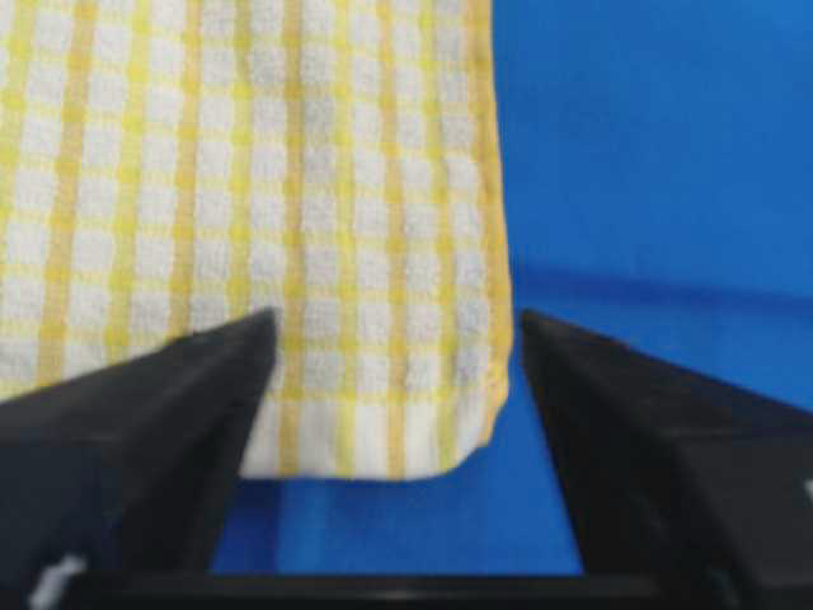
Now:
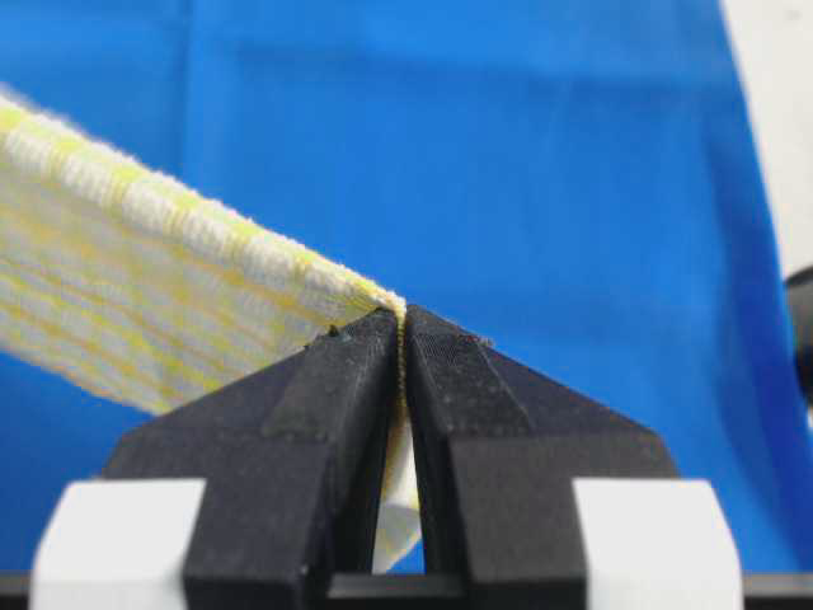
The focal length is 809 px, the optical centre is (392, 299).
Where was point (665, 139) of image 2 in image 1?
out of view
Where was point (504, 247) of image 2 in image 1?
out of view
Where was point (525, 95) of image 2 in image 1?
out of view
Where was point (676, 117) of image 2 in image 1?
out of view
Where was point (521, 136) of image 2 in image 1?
out of view
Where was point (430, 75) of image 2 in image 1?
out of view
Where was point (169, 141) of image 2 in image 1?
out of view
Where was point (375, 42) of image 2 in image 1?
out of view
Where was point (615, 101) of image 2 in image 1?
out of view
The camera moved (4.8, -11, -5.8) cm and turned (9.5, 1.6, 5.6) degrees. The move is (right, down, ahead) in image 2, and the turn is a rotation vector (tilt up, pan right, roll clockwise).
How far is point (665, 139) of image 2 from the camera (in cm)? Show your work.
Match in image 1: out of view, so can't triangulate
Estimated depth ≈ 42.5 cm
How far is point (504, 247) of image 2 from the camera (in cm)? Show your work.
Match in image 1: out of view, so can't triangulate
Estimated depth ≈ 37.2 cm
